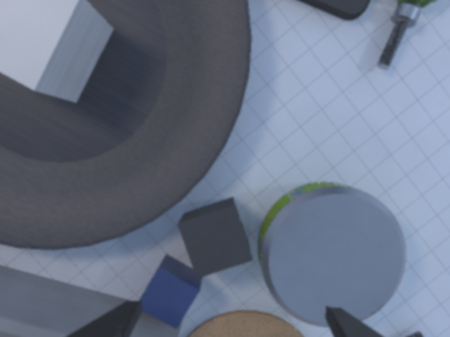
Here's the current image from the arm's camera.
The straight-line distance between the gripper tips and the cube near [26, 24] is 16 cm.
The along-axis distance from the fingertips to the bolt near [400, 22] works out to 10 cm.
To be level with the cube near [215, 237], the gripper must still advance 7 cm.
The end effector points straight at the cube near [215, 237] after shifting 1 cm left and 1 cm up.
